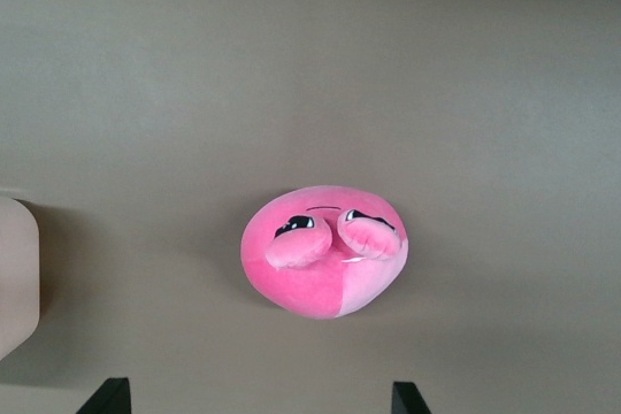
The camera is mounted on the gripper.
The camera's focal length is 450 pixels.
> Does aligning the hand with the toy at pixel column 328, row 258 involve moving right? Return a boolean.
true
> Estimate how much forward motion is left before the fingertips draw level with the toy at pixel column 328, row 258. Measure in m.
0.258
